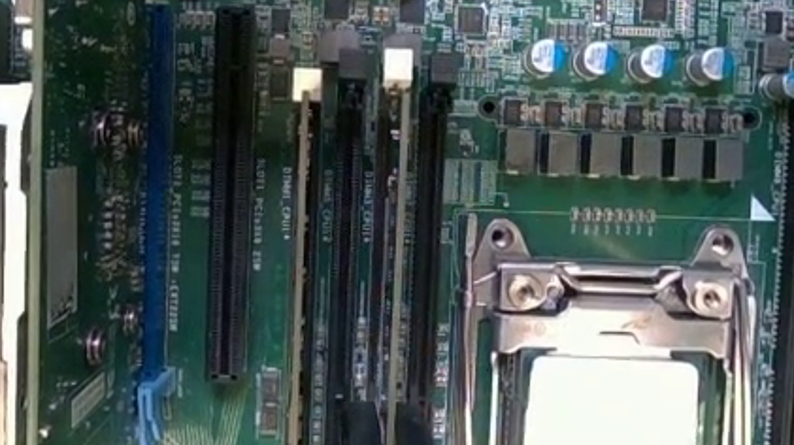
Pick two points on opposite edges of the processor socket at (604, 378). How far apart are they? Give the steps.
Physical size ≈ 6.7 cm
Edges: (493, 375), (755, 384)
Size in the image = √((755 - 493)² + (384 - 375)²) = 262 px
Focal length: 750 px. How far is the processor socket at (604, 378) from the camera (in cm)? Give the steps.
Distance from the camera = focal length · physical size / size in the image = 750 · 6.7 / 262 = 19.2 cm
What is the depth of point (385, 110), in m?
0.181
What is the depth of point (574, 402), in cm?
18.2
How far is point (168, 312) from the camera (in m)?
0.187
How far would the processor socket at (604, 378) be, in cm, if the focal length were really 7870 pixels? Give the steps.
Distance from the camera = focal length · physical size / size in the image = 7870 · 6.7 / 262 = 201.3 cm
